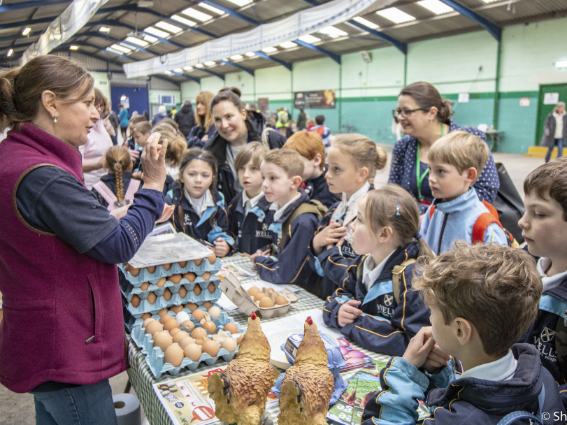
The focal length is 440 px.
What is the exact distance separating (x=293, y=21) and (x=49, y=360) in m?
7.69

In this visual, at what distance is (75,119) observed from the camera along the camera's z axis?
1.40 m

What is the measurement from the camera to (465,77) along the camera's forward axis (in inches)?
564

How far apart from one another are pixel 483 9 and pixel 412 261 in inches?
514

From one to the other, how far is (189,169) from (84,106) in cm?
177

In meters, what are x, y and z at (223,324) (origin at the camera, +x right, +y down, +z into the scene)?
(-0.24, 0.46, 1.81)

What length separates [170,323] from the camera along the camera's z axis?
1.69 m

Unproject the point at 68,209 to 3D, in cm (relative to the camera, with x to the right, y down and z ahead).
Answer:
(-61, -1, 127)

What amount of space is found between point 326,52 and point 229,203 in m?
16.7

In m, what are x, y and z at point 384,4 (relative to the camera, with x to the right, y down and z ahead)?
(1.26, -2.59, 5.36)

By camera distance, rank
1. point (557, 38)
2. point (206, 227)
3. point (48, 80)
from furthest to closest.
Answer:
point (557, 38)
point (206, 227)
point (48, 80)

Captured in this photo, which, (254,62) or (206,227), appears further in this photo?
(254,62)

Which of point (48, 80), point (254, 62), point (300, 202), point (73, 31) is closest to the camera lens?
point (48, 80)

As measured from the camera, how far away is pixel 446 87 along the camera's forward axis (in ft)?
49.1

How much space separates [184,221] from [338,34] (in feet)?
47.8

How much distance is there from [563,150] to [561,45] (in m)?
2.88

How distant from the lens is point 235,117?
3.51m

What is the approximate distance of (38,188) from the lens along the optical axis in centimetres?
125

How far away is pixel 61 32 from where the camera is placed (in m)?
7.79

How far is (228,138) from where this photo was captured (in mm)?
3584

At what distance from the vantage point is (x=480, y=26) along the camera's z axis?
13.3 m

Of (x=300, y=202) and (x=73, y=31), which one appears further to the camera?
(x=73, y=31)

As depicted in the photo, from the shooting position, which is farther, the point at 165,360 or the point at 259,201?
the point at 259,201
